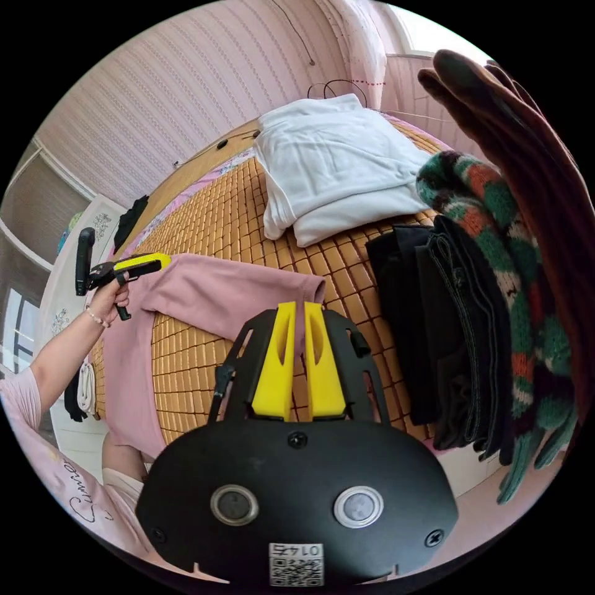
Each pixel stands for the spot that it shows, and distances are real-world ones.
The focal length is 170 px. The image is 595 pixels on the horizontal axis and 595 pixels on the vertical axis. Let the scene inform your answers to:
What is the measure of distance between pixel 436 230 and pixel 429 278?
52mm

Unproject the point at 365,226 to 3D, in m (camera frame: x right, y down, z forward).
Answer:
(0.109, -0.124, 0.258)

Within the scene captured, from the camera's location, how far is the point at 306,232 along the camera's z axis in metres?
0.258

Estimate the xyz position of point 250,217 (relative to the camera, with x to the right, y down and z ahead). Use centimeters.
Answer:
(-11.5, -19.8, 36.8)

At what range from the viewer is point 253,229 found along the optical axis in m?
0.347

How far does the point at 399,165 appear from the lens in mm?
203

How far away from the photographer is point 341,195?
22.6 centimetres

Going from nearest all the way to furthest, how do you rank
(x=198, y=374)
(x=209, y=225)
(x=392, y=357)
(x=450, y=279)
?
(x=450, y=279) → (x=392, y=357) → (x=198, y=374) → (x=209, y=225)

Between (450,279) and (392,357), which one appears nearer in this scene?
(450,279)

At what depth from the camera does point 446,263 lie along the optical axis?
0.443ft

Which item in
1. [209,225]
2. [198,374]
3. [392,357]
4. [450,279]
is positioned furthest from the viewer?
[209,225]

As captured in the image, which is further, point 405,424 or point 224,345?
point 224,345

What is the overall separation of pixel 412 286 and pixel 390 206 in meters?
0.141

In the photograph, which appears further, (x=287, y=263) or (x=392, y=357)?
(x=287, y=263)

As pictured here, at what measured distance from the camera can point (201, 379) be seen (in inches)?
9.91

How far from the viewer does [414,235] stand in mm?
189

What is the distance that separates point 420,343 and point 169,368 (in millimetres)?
427

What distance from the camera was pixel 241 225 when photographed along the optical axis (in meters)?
0.366

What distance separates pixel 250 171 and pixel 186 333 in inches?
20.56

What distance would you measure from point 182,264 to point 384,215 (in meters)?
0.423

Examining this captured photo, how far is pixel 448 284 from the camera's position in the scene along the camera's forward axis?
133mm

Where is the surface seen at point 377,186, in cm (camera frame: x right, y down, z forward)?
(12.0, -17.7, 21.7)

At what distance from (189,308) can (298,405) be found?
27.0 cm
